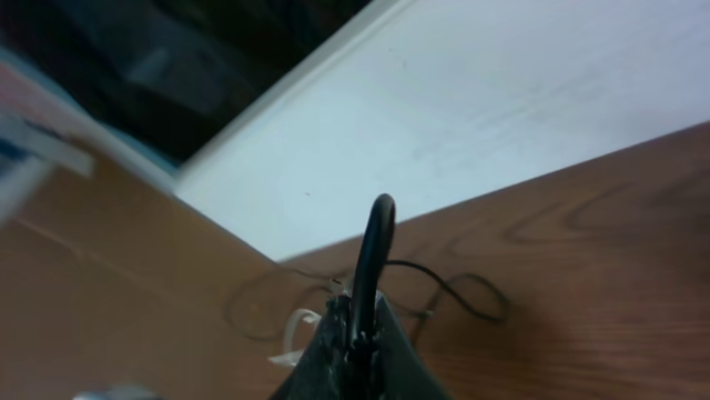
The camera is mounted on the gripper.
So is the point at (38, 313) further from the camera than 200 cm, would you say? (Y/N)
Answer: N.
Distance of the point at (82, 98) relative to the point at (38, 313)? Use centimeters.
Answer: Approximately 48.1 cm.
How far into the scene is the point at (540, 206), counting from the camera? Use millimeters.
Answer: Somewhere near 565 mm.
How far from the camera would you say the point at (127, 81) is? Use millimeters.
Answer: I'd estimate 767 mm.
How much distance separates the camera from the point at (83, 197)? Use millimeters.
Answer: 799 mm, roughly.
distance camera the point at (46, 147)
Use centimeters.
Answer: The camera is 77.9 cm from the point at (46, 147).
